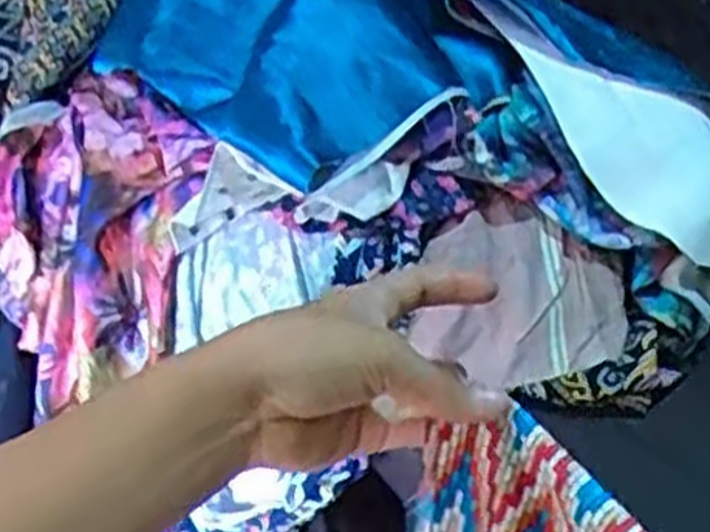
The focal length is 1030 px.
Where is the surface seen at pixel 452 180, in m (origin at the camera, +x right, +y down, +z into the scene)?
(0.068, -0.060, 0.716)

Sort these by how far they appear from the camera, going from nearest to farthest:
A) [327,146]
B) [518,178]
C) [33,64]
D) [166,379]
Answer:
[166,379] < [327,146] < [518,178] < [33,64]

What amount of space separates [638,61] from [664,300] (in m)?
0.20

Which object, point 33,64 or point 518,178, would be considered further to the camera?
point 33,64

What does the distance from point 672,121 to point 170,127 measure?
1.196 ft

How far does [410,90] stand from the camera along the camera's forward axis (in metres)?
0.69

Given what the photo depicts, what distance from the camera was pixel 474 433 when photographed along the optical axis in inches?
15.87

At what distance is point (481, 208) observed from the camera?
2.365 feet

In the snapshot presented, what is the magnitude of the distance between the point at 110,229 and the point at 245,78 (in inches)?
5.61

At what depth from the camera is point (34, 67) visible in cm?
81.1

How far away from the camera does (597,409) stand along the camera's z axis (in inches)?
26.44

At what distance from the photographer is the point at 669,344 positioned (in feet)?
2.27

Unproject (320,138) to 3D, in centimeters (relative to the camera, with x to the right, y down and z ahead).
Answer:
(-2.1, -8.0, 64.5)

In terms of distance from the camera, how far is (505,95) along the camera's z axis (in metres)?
0.75

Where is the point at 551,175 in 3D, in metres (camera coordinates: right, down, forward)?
(0.138, -0.064, 0.724)

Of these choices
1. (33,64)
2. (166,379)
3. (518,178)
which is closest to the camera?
(166,379)

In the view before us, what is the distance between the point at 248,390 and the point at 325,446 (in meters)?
0.05

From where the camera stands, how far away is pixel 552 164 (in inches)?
28.55

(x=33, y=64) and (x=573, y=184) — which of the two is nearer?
(x=573, y=184)

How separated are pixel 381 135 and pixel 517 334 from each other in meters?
0.16

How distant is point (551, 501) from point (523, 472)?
0.049 feet

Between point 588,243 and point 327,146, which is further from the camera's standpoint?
point 588,243

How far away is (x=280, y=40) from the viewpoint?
725 mm
